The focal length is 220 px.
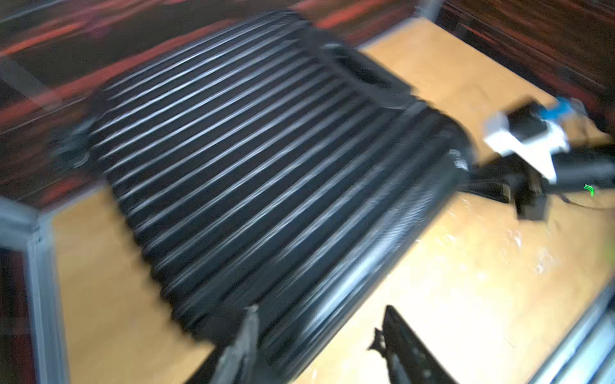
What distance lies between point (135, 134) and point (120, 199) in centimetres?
7.3

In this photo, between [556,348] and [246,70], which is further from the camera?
[556,348]

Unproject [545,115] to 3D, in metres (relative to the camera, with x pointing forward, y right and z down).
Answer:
(0.206, 0.226, -0.069)

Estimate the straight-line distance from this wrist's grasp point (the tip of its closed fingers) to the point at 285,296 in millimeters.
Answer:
75

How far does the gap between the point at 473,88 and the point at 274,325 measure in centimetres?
69.3

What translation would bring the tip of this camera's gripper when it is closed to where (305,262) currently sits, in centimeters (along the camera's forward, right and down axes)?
(7.7, -0.4, 0.3)

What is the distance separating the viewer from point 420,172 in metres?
0.207

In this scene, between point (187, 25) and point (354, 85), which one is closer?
point (354, 85)

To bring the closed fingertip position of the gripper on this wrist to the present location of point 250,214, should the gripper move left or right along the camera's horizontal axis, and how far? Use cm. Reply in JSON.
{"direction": "left", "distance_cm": 5.2}

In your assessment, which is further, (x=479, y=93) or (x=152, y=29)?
(x=479, y=93)

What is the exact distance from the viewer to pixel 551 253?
0.380 metres

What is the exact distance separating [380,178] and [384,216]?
1.38 inches

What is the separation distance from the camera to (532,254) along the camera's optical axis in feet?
1.248

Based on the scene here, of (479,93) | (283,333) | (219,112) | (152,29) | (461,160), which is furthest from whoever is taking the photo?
(479,93)

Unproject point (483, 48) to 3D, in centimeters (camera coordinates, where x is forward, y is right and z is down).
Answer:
(62.8, 50.9, -39.4)

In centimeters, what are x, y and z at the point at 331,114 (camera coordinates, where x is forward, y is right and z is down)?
(23.7, 2.3, -8.0)

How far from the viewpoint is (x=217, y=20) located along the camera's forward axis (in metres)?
0.406

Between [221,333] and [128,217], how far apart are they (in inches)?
6.52

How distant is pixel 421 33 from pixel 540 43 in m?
0.287

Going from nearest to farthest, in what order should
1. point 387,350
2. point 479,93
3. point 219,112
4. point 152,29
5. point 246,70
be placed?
point 387,350 → point 219,112 → point 246,70 → point 152,29 → point 479,93

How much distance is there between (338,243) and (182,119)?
0.686 feet

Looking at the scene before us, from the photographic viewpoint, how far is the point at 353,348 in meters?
0.327

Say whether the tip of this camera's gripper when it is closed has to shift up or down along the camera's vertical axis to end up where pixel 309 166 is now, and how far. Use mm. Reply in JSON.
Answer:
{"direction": "up", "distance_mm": 73}

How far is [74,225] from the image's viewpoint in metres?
0.422

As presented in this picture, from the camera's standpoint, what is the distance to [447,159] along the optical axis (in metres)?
0.215

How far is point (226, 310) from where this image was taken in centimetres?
15.8

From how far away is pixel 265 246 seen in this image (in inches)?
6.94
